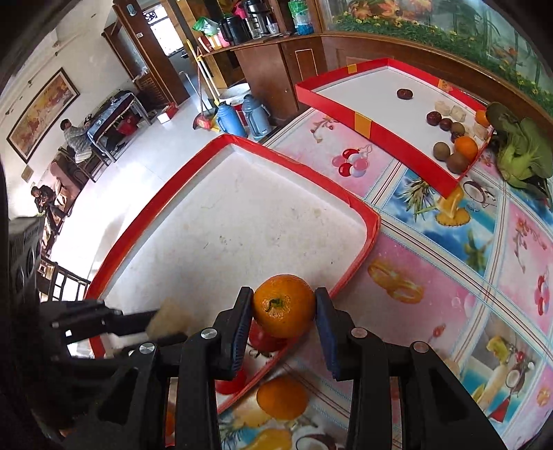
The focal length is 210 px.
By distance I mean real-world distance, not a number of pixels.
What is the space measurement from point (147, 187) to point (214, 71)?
1.24 meters

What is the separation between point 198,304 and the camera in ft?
0.57

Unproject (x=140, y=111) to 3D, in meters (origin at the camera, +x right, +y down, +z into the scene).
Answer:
(-2.267, -2.021, 2.394)

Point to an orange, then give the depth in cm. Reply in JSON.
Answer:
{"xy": [283, 305], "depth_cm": 9.9}

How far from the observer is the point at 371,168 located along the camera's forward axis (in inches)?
8.20

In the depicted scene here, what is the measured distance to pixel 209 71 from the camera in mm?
1366

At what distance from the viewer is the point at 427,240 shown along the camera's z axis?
15.8 cm

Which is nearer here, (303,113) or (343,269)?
(343,269)

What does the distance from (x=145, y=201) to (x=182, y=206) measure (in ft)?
5.77

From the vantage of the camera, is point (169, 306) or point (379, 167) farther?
point (379, 167)

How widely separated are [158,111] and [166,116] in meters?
0.80

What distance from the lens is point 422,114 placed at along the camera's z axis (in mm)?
221

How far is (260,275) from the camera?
0.18m

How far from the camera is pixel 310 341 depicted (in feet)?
0.49

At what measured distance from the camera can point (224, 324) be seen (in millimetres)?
83

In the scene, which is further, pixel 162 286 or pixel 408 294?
pixel 162 286

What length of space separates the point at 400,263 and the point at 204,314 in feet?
0.57

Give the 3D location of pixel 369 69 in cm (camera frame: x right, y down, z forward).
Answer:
(17.1, -33.0, 29.3)
